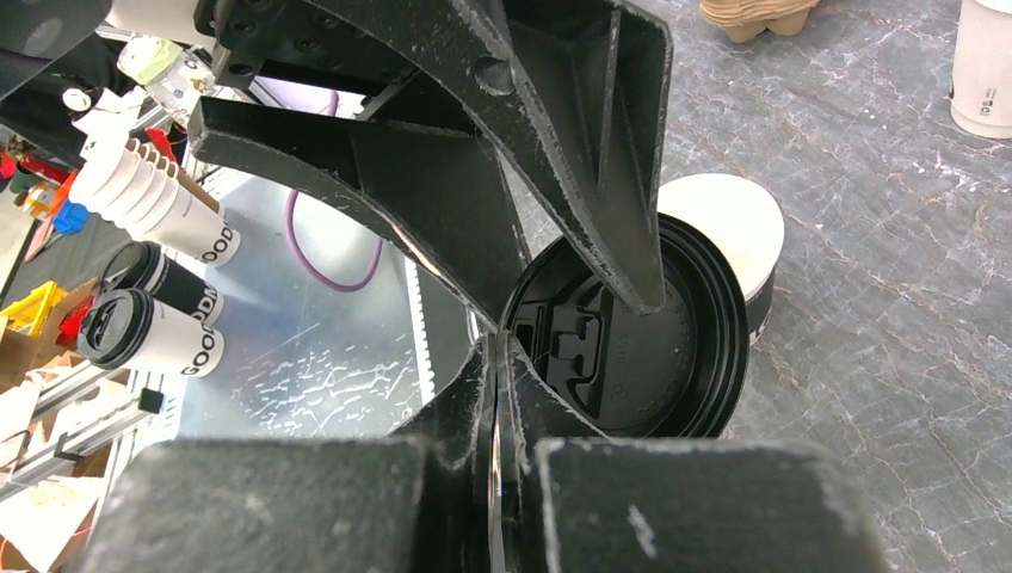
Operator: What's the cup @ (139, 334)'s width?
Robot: 7.7cm
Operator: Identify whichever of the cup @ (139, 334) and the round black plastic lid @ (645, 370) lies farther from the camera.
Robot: The cup
